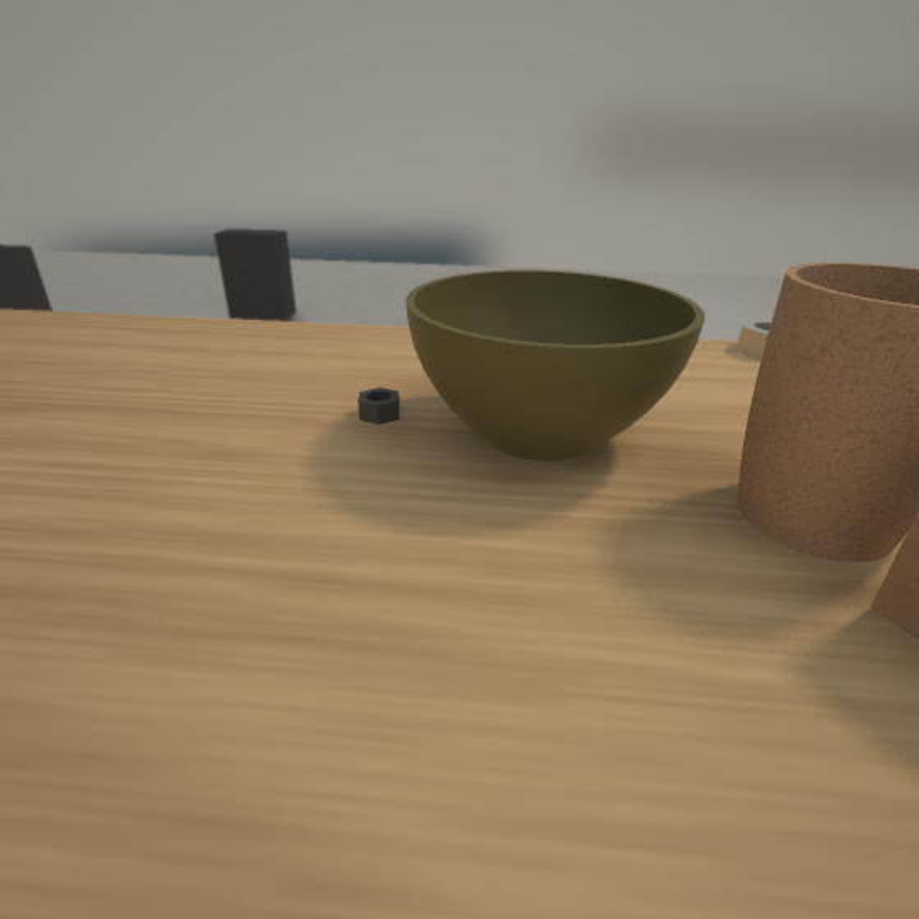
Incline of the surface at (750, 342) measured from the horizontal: 90 degrees
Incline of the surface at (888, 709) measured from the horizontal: 0 degrees
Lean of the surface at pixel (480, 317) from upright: 20 degrees
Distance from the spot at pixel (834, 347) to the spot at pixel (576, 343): 0.14 meters
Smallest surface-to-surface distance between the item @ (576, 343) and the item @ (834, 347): 0.02 meters
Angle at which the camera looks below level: 30 degrees
